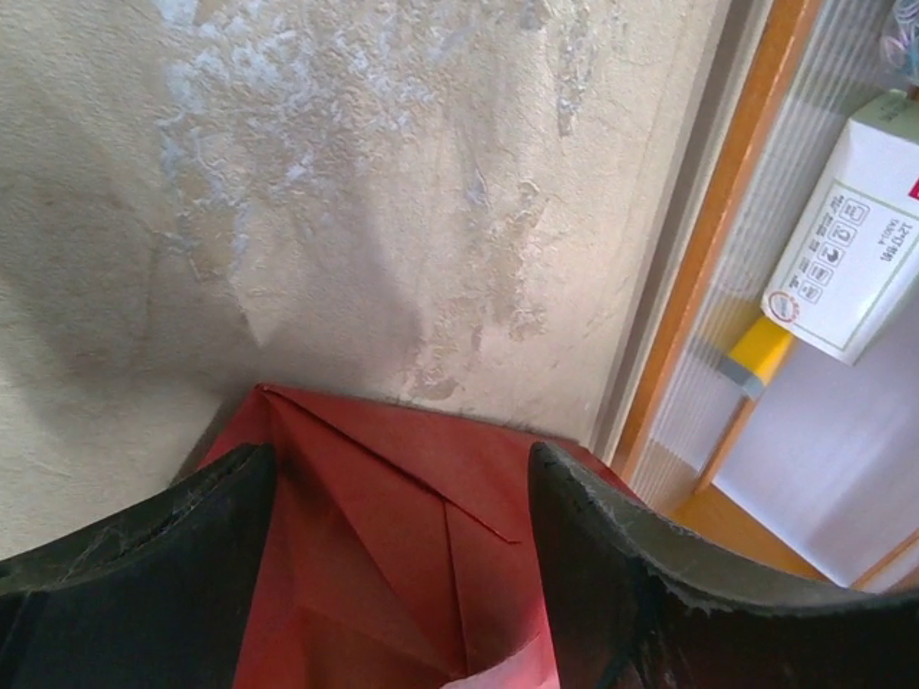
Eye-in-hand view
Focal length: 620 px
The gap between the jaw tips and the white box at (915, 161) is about 23.9 cm.
